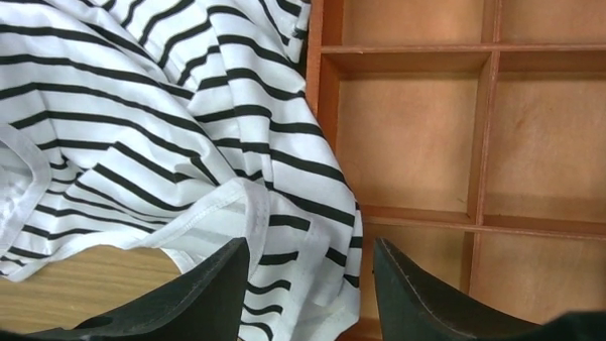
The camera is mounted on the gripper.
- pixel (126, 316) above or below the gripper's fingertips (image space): below
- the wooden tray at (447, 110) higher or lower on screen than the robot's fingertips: higher
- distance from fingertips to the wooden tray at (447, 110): 13.0 cm
